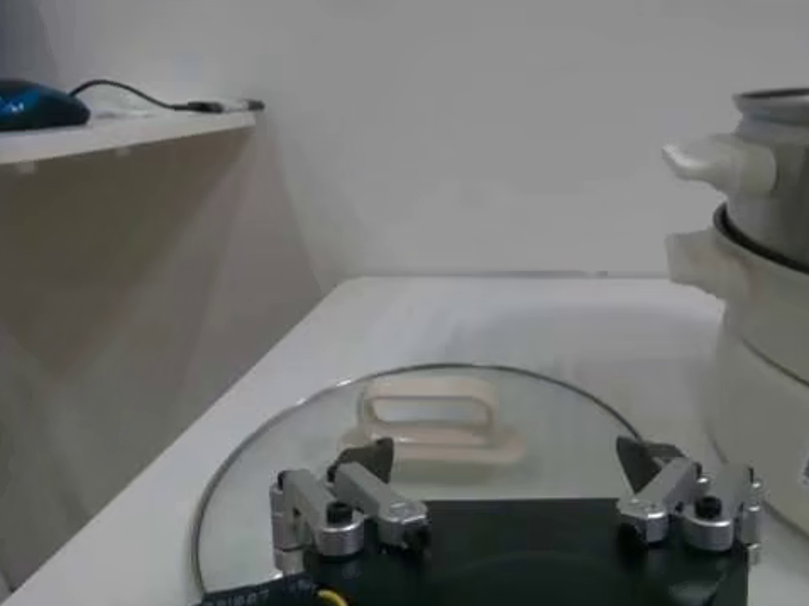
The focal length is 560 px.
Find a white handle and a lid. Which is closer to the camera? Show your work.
White handle: at (721, 161), depth ≈ 27.5 cm
Lid: at (435, 396), depth ≈ 31.9 cm
Compare the depths: 27.5 < 31.9
Closer to the camera: white handle
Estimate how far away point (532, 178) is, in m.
0.65
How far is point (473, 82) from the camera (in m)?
0.62
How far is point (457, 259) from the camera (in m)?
0.70
